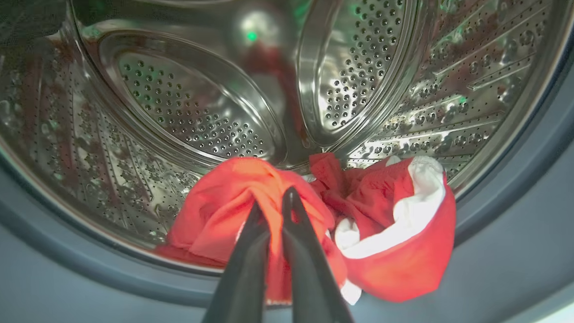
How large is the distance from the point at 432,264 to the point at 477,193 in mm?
60

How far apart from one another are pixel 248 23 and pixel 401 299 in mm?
352

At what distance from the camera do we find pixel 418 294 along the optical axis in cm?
15.3

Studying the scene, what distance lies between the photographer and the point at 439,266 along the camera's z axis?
0.150 metres

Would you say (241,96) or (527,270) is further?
(241,96)

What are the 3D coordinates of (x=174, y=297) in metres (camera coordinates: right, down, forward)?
(-0.084, 0.101, 0.175)

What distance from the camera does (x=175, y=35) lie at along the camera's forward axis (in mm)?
320

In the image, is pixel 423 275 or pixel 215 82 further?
pixel 215 82

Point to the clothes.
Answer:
[395,237]

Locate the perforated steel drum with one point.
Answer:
(184,105)

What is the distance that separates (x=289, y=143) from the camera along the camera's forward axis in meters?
0.428

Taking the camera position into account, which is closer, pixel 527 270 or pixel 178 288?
pixel 527 270

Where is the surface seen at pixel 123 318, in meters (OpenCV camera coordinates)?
(-0.102, 0.099, 0.143)

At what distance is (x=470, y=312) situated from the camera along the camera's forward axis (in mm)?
144

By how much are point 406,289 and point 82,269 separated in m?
0.205

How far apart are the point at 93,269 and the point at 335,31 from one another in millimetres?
372

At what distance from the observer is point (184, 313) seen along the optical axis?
16.6cm

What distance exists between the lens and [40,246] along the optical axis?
12.8cm

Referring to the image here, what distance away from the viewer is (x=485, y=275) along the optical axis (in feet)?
0.479
